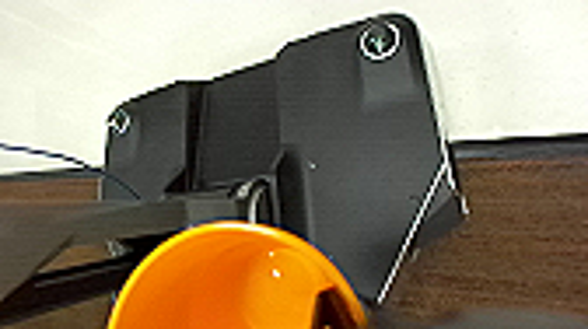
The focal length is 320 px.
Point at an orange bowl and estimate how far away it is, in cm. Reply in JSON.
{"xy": [232, 281], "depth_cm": 16.1}
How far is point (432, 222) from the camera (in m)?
0.42
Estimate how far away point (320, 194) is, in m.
0.45
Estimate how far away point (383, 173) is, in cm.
42.0
